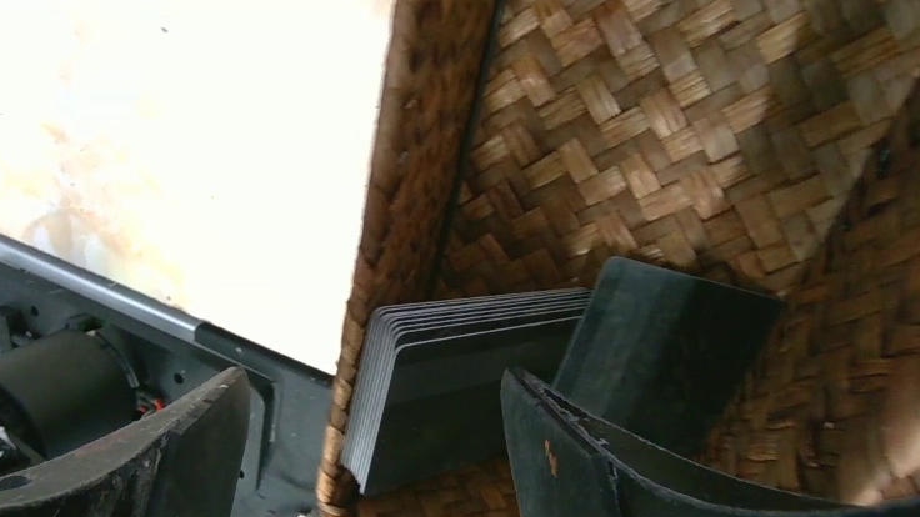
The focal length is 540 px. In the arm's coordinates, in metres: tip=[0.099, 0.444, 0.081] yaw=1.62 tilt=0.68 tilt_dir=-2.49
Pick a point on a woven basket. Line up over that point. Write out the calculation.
Woven basket: pixel (686, 119)
Where the gripper would land: (375, 377)
Offset right in the image: about 0.068 m
Offset up in the image: about 0.069 m
Image right, in the arm's axes = (cos(yaw), sin(yaw)) = (cos(1.62), sin(1.62)) = (-0.049, 0.999)
Image up, in the arm's axes = (-sin(yaw), cos(yaw)) = (-0.999, -0.049)
Move = offset right * image right + offset up * image up = 0.068 * (-0.049, 0.999) + 0.069 * (-0.999, -0.049) = (-0.072, 0.065) m
Goal = tip + move = (0.099, 0.444) + (-0.072, 0.065) = (0.027, 0.509) m
Distance to move = sqrt((-0.072)^2 + 0.065^2) = 0.097 m
Lined up already (within 0.02 m)? 0.097 >= 0.02, so no
